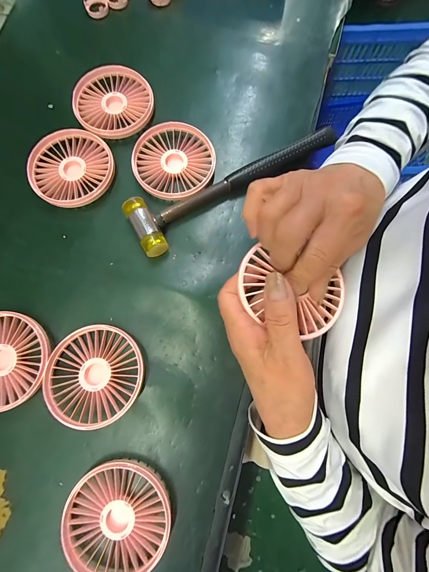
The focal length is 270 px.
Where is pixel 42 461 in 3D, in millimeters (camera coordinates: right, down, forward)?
(-157, 161, 244)

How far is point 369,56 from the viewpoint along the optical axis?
0.826 metres

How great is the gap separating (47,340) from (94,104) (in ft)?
0.872

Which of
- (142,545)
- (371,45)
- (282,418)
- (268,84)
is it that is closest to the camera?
(282,418)

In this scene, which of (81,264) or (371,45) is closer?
(81,264)

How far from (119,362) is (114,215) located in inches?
6.03

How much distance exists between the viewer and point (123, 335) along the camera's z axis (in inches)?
9.96

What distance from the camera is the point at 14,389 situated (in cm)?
24.6

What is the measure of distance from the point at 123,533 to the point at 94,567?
35mm

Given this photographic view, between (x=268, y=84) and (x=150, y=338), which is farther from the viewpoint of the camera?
(x=268, y=84)

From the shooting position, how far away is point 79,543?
0.740 feet

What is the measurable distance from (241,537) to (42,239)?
3.424 ft

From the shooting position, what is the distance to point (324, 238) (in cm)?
18.2

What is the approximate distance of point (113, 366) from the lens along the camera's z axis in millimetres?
250

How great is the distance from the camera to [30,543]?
9.10 inches

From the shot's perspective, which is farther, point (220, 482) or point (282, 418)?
point (220, 482)

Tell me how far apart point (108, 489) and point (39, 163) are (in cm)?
33.2

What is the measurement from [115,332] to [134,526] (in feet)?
0.538

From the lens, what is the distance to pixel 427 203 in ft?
0.669

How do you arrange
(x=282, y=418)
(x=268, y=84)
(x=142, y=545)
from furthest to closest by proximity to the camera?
(x=268, y=84), (x=142, y=545), (x=282, y=418)

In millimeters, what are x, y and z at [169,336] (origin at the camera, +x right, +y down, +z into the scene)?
(-45, 50, 266)

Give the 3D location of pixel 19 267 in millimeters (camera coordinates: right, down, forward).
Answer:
(-202, -19, 276)

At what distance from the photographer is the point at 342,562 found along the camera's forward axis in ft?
0.722
